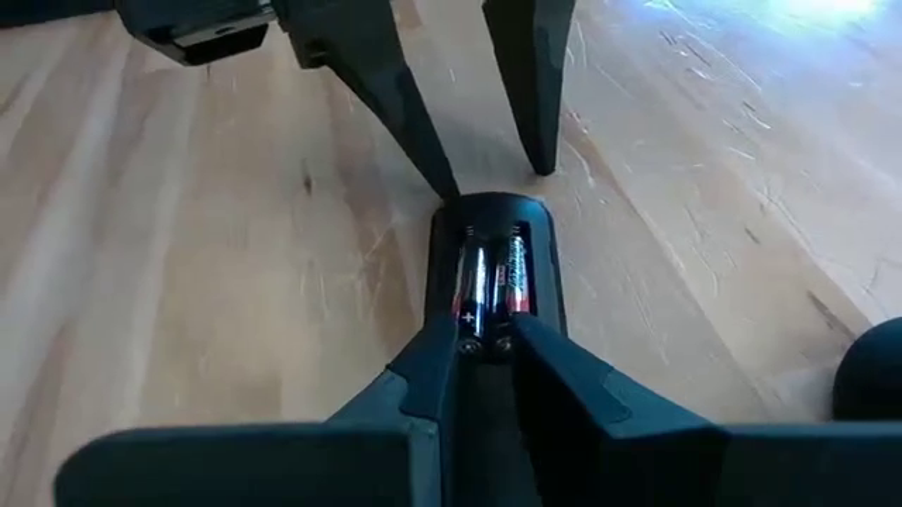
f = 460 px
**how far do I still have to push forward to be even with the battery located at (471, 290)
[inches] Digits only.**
0.7

